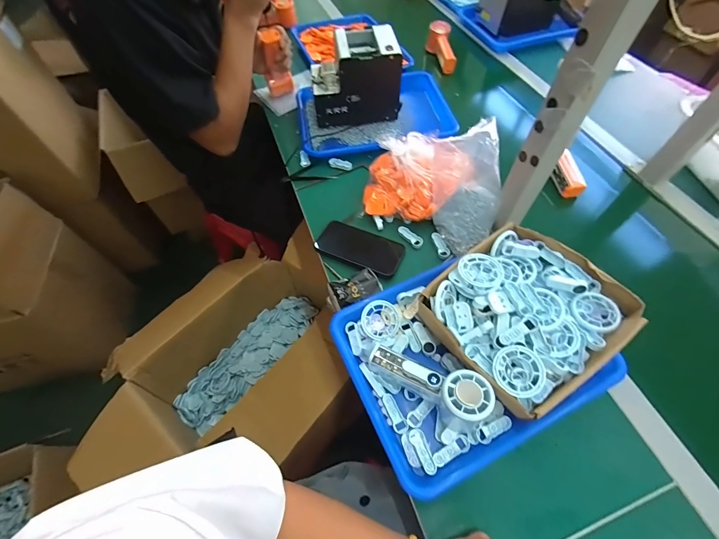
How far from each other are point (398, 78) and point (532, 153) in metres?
0.341

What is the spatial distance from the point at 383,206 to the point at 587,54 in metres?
0.329

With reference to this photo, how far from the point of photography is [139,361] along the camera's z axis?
66.8 centimetres

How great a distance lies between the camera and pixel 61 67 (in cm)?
139.4

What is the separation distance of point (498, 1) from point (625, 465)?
1044mm

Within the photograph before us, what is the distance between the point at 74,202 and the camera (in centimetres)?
116.1

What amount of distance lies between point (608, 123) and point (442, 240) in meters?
0.740

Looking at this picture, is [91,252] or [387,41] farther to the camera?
[91,252]

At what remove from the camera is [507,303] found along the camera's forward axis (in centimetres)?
42.3

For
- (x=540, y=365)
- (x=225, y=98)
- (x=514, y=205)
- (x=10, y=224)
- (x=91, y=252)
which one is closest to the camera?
(x=540, y=365)

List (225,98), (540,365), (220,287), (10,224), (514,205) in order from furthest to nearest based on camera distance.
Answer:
(10,224)
(220,287)
(225,98)
(514,205)
(540,365)

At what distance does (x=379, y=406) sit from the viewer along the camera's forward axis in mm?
435

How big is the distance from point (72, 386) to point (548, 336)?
5.144 ft

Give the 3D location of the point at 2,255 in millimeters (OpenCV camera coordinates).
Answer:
(-935, -37, 859)

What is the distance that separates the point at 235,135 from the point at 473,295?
549mm

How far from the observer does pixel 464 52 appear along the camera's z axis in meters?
1.006

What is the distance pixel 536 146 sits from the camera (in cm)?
42.9

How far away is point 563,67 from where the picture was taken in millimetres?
355

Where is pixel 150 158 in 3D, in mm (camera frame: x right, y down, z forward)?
(-685, -363, 1075)

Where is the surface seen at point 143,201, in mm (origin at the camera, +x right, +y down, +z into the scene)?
(-751, -237, 1138)

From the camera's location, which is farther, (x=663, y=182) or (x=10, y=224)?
(x=10, y=224)

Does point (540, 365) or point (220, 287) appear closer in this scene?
point (540, 365)

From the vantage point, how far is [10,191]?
87.5 centimetres
